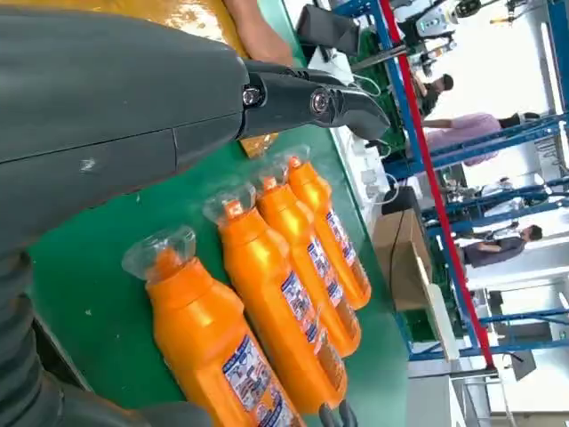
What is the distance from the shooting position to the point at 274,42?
2.085ft

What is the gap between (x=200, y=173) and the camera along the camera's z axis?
0.450 m

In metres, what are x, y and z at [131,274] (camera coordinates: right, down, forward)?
(-0.129, 0.051, 0.323)

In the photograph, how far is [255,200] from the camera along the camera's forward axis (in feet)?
1.504

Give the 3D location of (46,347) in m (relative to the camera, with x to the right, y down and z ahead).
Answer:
(-0.156, 0.088, 0.249)

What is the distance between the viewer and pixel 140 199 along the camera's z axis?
358 millimetres

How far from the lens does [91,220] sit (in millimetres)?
306

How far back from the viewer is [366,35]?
2248mm

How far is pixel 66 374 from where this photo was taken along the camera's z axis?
10.10 inches

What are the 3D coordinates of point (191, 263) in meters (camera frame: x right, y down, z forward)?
(-0.078, 0.043, 0.324)

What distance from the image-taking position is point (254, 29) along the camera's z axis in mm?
604

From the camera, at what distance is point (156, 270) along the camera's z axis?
309mm
